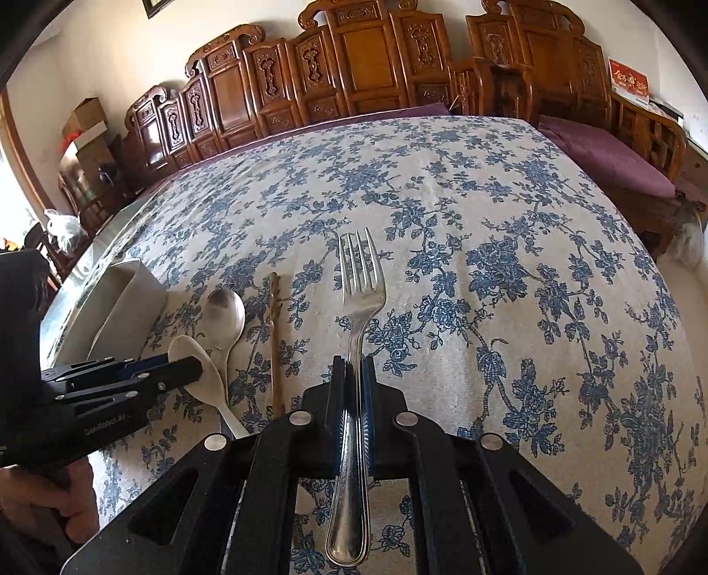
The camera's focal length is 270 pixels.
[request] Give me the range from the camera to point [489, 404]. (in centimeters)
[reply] 12.9 centimeters
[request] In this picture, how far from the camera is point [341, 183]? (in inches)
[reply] 12.6 inches
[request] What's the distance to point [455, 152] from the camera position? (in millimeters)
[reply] 325 millimeters
